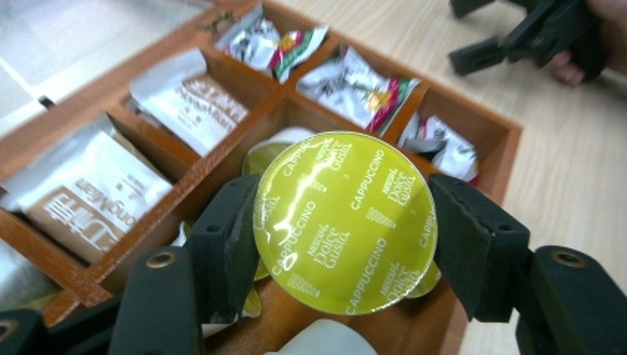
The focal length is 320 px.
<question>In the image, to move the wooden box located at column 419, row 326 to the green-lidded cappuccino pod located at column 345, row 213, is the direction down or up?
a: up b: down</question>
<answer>a</answer>
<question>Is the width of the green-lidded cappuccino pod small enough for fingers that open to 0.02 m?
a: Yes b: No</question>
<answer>b</answer>
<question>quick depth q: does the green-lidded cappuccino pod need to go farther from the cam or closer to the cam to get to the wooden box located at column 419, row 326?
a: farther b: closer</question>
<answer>a</answer>
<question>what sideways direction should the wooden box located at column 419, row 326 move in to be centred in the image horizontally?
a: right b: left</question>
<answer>b</answer>
